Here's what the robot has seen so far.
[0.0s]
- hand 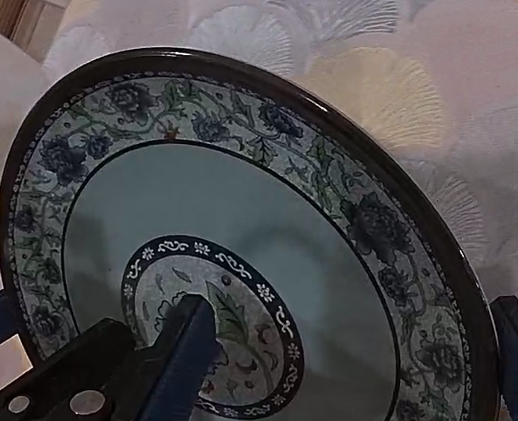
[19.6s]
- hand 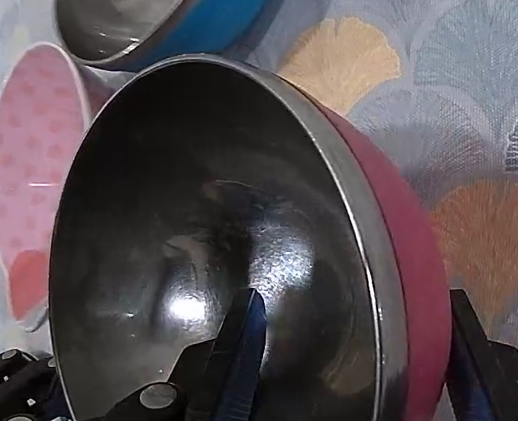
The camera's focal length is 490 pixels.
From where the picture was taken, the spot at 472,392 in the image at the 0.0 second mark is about 3.9 inches away.
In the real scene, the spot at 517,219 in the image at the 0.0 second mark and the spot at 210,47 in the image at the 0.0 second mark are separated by 5.8 inches, point to point.
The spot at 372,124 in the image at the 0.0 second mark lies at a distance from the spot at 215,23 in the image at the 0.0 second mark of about 3.4 inches.
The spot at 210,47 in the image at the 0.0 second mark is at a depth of 8.2 inches.
